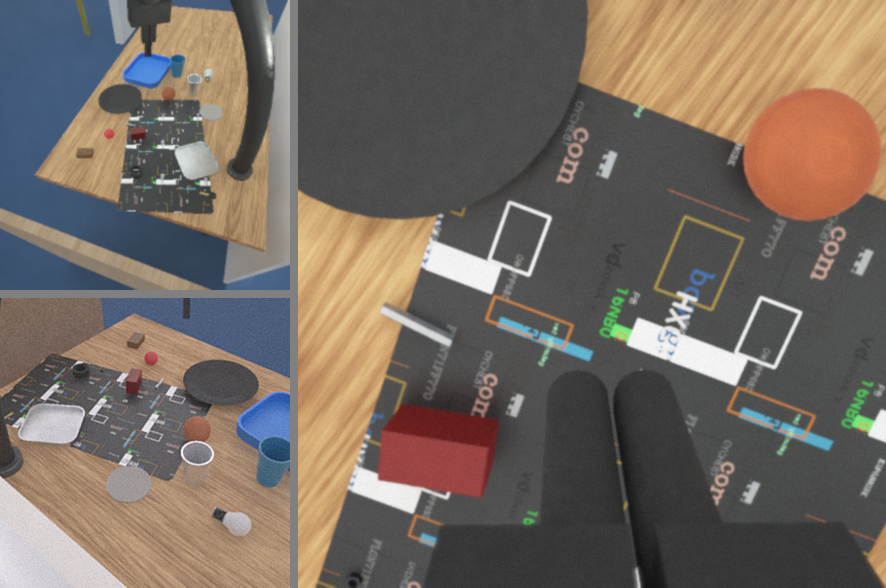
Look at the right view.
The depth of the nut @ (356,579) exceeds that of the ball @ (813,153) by 126mm.
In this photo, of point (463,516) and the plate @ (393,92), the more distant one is point (463,516).
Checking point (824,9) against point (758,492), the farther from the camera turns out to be point (758,492).
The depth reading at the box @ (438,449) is 400mm.
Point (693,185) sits 405mm from the camera.
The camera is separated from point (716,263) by 415mm.
